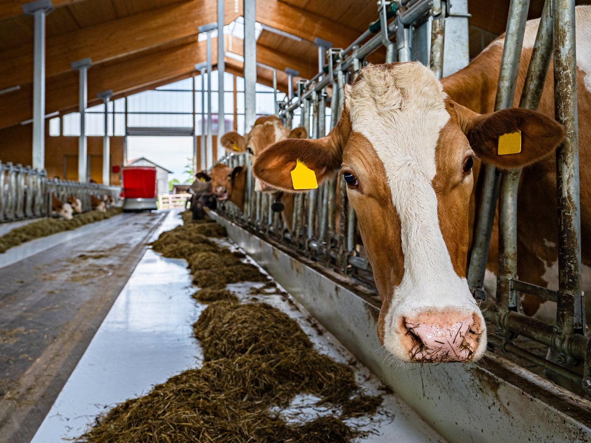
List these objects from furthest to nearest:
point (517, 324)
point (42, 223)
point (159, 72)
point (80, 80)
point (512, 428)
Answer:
1. point (159, 72)
2. point (80, 80)
3. point (42, 223)
4. point (517, 324)
5. point (512, 428)

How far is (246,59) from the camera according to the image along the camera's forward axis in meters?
9.81

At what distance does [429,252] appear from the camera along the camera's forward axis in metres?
1.26

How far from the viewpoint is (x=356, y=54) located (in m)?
3.04

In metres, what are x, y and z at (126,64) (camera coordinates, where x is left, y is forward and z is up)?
(8.90, 24.44, 8.29)

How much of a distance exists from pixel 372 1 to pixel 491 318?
13608 mm

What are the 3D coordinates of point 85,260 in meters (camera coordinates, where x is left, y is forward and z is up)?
(2.79, 6.15, -0.52)

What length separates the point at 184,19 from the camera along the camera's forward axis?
755 inches

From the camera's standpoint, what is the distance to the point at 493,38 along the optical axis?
12226 millimetres

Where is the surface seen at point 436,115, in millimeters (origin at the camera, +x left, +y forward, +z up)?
(-441, 1496, 331)

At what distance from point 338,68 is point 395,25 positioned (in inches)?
34.0

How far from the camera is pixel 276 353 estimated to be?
7.90ft

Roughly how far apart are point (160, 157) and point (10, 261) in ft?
85.7

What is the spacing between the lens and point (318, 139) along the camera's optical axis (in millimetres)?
1826

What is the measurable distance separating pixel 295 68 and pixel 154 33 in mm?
6571

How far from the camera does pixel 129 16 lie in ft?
59.4

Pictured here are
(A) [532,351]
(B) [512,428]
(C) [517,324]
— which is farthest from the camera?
(A) [532,351]

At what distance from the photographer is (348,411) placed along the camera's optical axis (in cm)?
192

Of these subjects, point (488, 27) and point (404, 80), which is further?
point (488, 27)

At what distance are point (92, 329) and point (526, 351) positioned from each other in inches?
105

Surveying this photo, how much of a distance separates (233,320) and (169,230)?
673cm

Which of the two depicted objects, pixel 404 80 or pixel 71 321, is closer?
pixel 404 80

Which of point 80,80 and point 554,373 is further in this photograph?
point 80,80
